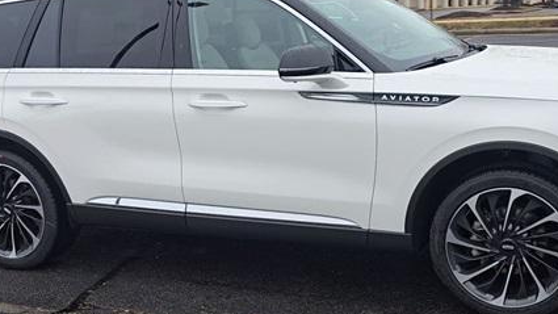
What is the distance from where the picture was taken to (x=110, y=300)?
173 inches

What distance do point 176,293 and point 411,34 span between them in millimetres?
2131

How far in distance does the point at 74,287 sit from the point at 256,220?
1312 mm

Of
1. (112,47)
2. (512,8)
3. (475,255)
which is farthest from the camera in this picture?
(512,8)

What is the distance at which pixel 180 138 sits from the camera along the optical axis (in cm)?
428

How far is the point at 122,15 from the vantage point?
4.56 metres

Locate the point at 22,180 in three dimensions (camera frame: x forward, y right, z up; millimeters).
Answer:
(4816, -1649, -152)

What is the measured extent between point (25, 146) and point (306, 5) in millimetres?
2013

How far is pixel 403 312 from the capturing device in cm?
400

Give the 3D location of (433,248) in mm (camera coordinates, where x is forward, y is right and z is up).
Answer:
(3878, 818, -485)

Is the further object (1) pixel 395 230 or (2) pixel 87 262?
(2) pixel 87 262

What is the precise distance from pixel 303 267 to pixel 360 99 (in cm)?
138

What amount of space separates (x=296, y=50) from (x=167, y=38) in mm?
981

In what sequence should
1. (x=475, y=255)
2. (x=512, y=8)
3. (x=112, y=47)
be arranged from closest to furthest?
(x=475, y=255) < (x=112, y=47) < (x=512, y=8)

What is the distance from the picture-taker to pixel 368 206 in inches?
154

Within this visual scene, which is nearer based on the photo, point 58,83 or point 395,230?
point 395,230

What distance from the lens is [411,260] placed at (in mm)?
4755

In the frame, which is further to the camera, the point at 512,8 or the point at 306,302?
the point at 512,8

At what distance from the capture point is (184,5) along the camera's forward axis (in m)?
4.40

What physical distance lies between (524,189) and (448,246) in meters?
0.50

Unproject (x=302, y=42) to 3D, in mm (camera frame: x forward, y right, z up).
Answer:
(4114, 132, 635)

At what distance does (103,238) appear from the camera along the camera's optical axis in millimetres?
5601

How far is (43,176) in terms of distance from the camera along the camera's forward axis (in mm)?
4804
